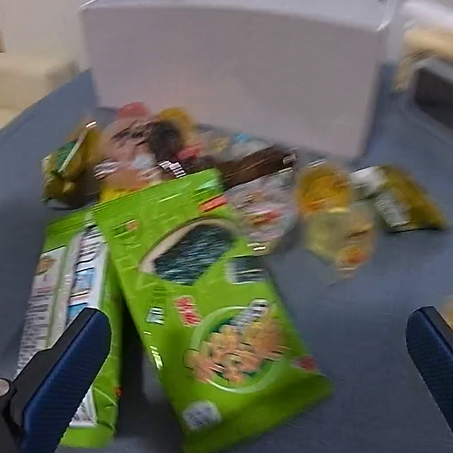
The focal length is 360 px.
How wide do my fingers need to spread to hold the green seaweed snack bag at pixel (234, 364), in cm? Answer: 7.1cm
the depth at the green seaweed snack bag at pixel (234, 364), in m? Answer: 0.157m
